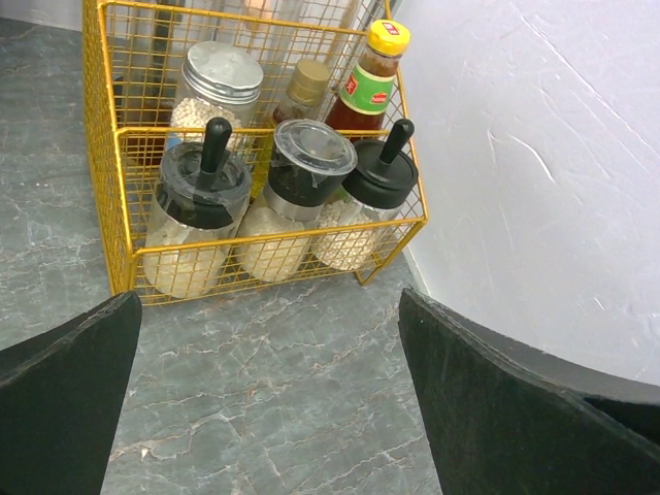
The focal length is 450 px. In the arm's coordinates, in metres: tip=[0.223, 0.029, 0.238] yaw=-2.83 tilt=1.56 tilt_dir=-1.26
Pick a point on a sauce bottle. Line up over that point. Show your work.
Sauce bottle: pixel (357, 113)
Going straight down, the gripper lands at: (179, 463)
Gap right in the picture ≈ 0.098 m
Gap up in the picture ≈ 0.246 m
Picture right, in the arm's axes = (cos(yaw), sin(yaw)) = (cos(-2.83), sin(-2.83)) = (-0.952, -0.307)
Picture up, in the arm's axes = (-sin(yaw), cos(yaw)) = (0.307, -0.952)
Move = gap right × picture right + gap up × picture up = 0.098 × (-0.952, -0.307) + 0.246 × (0.307, -0.952) = (-0.018, -0.264) m
Goal = tip + move = (0.223, 0.029) + (-0.018, -0.264) = (0.205, -0.235) m
Distance to move = √((-0.018)² + (-0.264)²) = 0.265 m
Lined up already (within 0.02 m)? 0.265 ≥ 0.02, so no
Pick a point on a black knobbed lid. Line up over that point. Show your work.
Black knobbed lid: pixel (382, 179)
Going straight down, the gripper lands at: (179, 463)
Gap right in the picture ≈ 0.119 m
Gap up in the picture ≈ 0.186 m
Picture right, in the arm's axes = (cos(yaw), sin(yaw)) = (cos(-2.83), sin(-2.83)) = (-0.952, -0.307)
Picture up, in the arm's axes = (-sin(yaw), cos(yaw)) = (0.307, -0.952)
Move = gap right × picture right + gap up × picture up = 0.119 × (-0.952, -0.307) + 0.186 × (0.307, -0.952) = (-0.056, -0.214) m
Goal = tip + move = (0.223, 0.029) + (-0.056, -0.214) = (0.167, -0.185) m
Distance to move = √((-0.056)² + (-0.214)²) = 0.221 m
Lined up already (within 0.02 m)? 0.221 ≥ 0.02, so no
